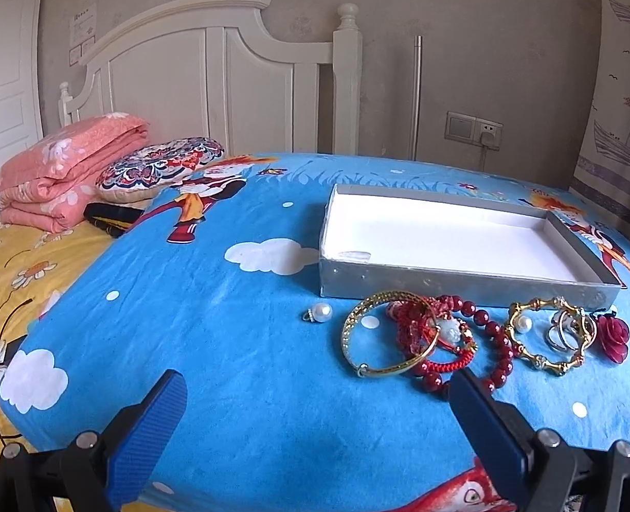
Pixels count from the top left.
Operator: quick check: the surface at (72, 297) or the surface at (231, 484) closer to cam?
Robot: The surface at (231, 484)
Operator: Can you tell how far the surface at (467, 383) is from the camera? A rough figure will do. Spell it out.
Robot: Four inches
Operator: Are the camera and the surface at (422, 233) separated by more than 9 inches?
Robot: Yep
Operator: For this image, determine the depth of the surface at (137, 302). A rough figure will do. Spell it out.
Robot: Nine inches
Operator: Now find how far the surface at (390, 80) is from the surface at (422, 233). A rough figure will do. Spell it out.
Robot: Twenty-eight inches
